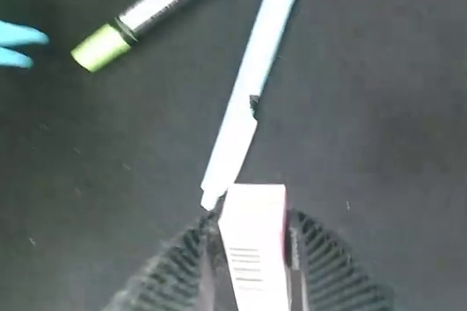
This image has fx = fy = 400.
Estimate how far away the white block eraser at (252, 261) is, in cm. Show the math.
True size ≈ 1.7 cm
Edge pixels: (228, 262), (284, 260)
Size in pixels = √((284 - 228)² + (262 - 260)²) = 56 px
Distance from the camera = focal length · true size / size in pixels = 400 · 1.7 / 56 = 12.1 cm
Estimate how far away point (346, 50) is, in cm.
22.8
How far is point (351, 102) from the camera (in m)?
0.24
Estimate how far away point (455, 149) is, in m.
0.25
